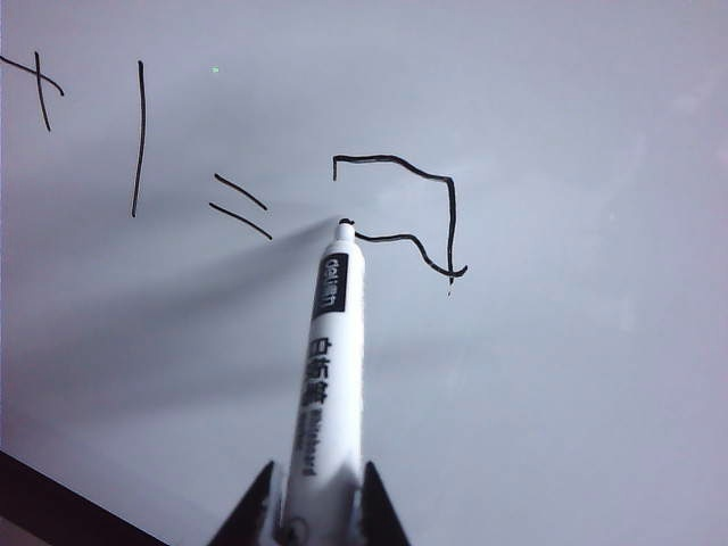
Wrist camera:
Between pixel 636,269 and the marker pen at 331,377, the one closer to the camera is the marker pen at 331,377.
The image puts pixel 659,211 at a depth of 15.8 cm.
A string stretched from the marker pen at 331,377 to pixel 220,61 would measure 12.7 cm.
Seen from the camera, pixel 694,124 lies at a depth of 14.4 cm.
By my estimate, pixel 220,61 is 18.5 cm from the camera.
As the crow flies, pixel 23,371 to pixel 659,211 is 37.3 cm.
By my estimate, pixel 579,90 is 15.0 cm from the camera.
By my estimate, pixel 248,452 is 29.6 cm from the camera.
